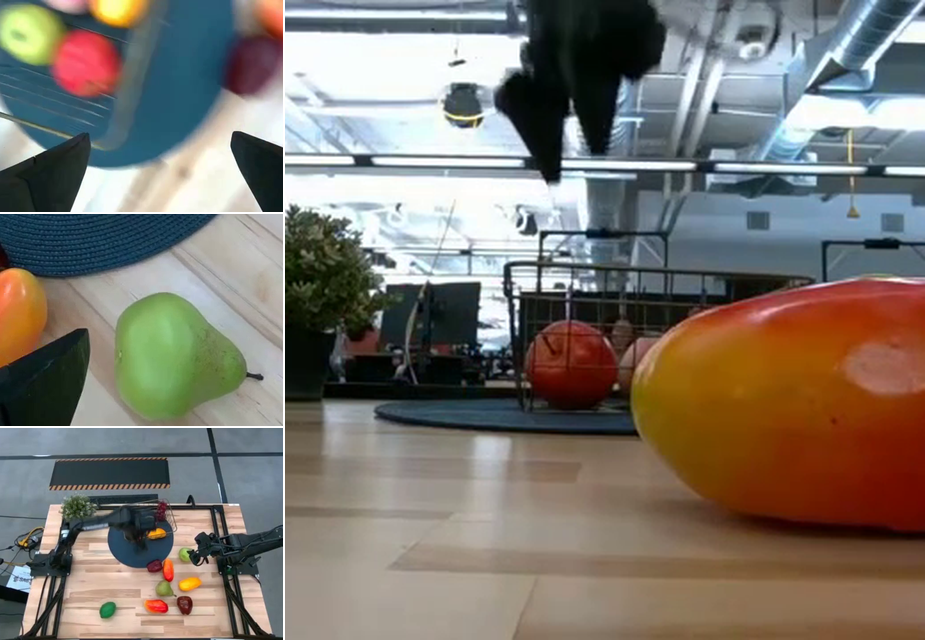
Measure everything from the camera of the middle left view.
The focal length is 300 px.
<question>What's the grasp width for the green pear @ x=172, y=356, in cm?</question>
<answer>That'd be about 6.7cm.</answer>
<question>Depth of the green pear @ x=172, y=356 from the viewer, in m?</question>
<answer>0.158m or so.</answer>
